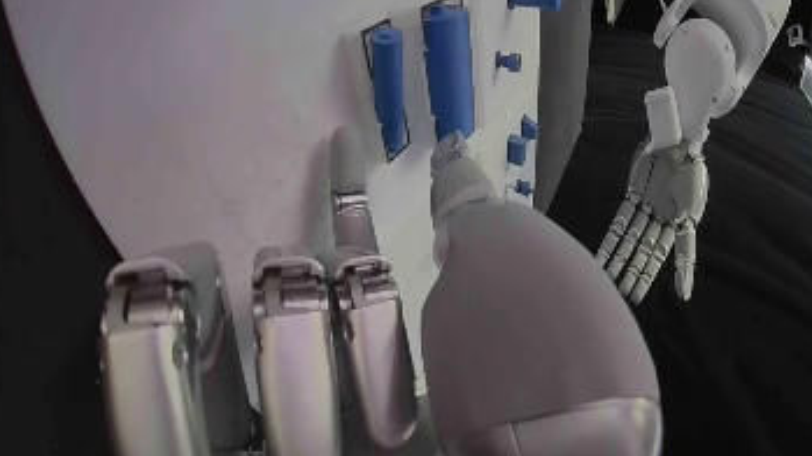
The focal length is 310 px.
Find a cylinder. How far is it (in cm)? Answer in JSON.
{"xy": [447, 43], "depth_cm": 14.9}
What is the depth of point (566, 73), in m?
0.483
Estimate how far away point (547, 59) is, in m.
0.384
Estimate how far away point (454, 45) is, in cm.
15.0
